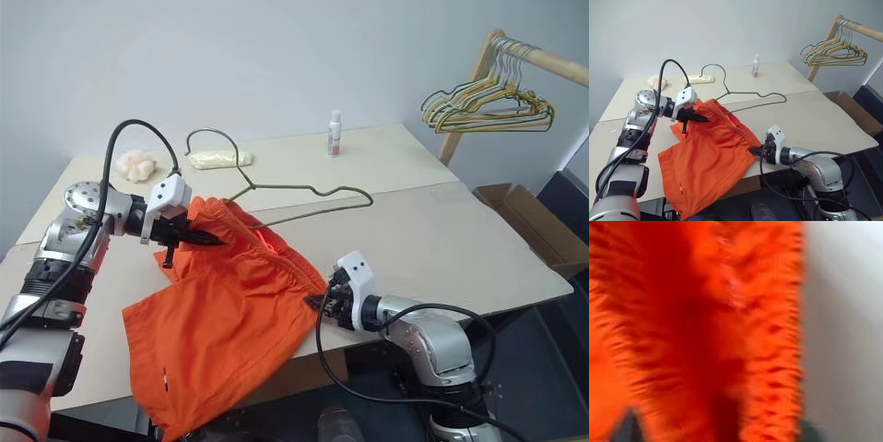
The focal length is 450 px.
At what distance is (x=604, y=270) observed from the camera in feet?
0.24

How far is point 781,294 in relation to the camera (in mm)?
75

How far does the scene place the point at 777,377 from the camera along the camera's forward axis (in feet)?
0.23

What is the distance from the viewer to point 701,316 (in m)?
0.09

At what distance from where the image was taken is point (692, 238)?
9.0 centimetres

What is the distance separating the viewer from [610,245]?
7.8cm

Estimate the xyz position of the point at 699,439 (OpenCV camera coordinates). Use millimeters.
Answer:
(-5, 16, 66)

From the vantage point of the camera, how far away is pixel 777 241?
80mm

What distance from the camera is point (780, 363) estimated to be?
70 millimetres

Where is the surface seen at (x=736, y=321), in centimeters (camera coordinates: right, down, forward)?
(0.0, -0.2, 8.0)

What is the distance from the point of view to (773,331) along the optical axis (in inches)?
2.89

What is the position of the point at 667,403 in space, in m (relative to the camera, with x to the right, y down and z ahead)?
(-0.010, 0.011, 0.066)
